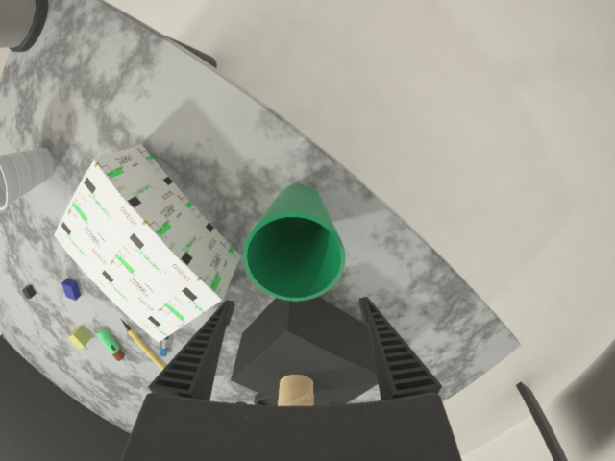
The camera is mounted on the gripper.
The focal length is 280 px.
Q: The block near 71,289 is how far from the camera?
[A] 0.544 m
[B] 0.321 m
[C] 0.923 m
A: [B]
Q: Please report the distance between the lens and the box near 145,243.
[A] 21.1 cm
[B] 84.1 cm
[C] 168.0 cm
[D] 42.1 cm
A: [A]
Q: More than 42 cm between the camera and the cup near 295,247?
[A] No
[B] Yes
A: [A]
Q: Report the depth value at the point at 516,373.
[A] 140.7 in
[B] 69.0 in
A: [B]
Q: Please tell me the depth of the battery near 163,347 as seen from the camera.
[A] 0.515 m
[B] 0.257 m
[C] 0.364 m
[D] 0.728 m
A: [C]
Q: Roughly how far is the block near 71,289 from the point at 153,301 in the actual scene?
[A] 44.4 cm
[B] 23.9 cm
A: [B]
